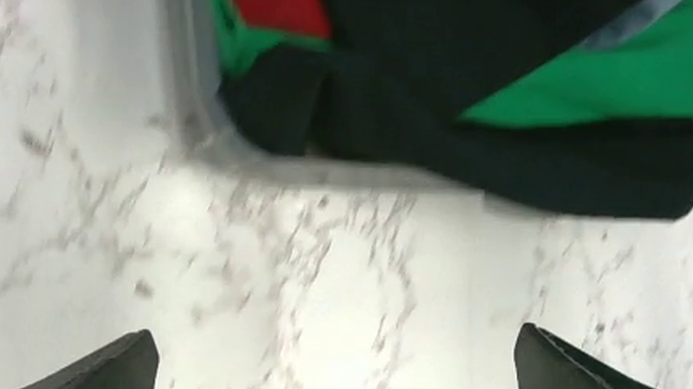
For the fingers to line up with the black cloth at (629, 168), the hand should shift 210 mm right.
Looking down the gripper's axis, the fingertips are behind the black cloth at (629, 168) by 257 mm.
